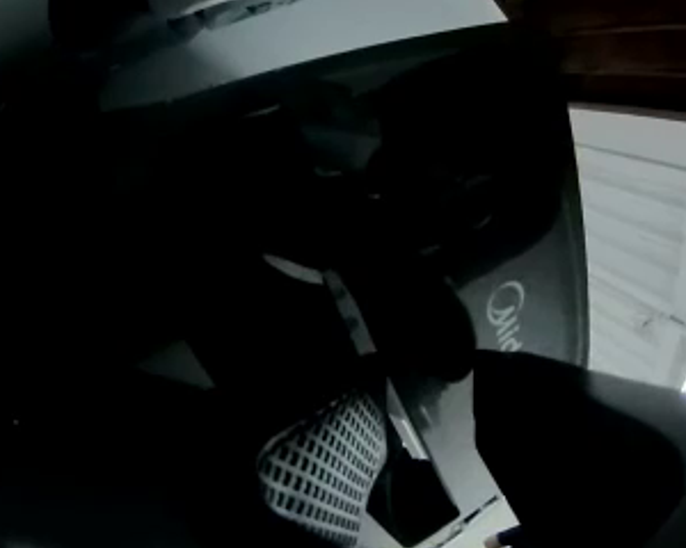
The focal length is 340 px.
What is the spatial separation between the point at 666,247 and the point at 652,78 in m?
1.13

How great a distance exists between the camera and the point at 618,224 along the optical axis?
1.94 metres

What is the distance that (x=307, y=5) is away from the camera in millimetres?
1248

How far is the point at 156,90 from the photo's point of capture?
4.306 feet

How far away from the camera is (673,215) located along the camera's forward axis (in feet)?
4.76

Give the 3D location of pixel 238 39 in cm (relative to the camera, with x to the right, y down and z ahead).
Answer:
(-49.4, -95.4, 127.4)

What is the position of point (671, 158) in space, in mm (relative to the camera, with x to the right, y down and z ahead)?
(1604, -501, 1148)

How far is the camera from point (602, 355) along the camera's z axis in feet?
9.23

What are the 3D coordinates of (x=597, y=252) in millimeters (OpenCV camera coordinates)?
(1977, -87, 2252)

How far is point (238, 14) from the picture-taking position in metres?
0.99

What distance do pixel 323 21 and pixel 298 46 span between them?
0.16m

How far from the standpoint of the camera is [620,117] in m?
1.30

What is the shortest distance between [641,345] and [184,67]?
3.56 metres

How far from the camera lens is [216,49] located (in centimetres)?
127.4

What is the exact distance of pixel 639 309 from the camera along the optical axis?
207.9cm
